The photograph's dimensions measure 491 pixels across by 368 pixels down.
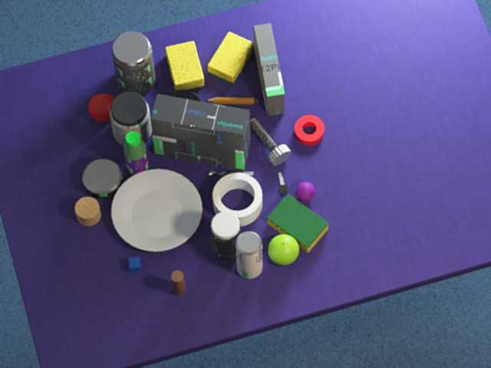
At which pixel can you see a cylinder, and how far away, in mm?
(178,283), 3361 mm

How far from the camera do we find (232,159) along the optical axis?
138.04 inches

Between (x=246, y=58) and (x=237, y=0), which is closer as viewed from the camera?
(x=246, y=58)

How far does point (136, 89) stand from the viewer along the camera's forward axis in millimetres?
3603

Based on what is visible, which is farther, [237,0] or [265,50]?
[237,0]

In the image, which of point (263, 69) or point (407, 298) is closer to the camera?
point (263, 69)

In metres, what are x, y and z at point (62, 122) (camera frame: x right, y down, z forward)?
(-0.405, -0.137, 3.608)

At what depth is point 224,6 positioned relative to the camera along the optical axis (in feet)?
15.682

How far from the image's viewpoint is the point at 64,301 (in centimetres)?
342.1

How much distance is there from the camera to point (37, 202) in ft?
11.556

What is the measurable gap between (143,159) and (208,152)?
0.456ft

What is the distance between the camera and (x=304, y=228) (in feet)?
11.328

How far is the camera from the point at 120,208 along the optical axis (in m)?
3.496

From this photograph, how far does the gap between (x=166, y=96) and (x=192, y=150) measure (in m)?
0.142

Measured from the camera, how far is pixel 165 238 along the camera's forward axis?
3.473 m

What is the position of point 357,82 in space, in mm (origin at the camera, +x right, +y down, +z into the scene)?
(249, -227, 3641)

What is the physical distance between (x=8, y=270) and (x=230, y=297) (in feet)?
3.851

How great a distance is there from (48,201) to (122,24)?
1.333m
